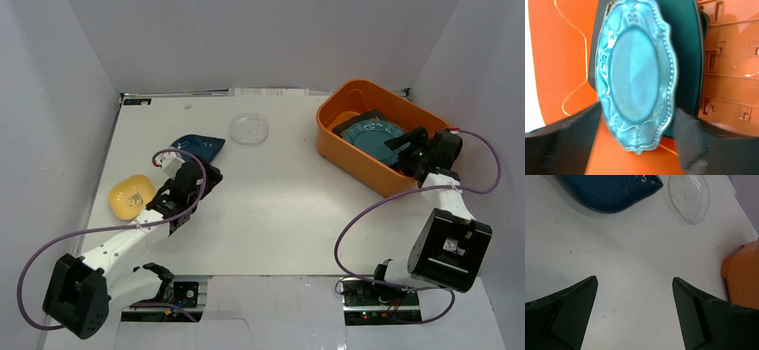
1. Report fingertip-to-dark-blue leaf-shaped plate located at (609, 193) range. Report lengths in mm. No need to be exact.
Approx. 161mm
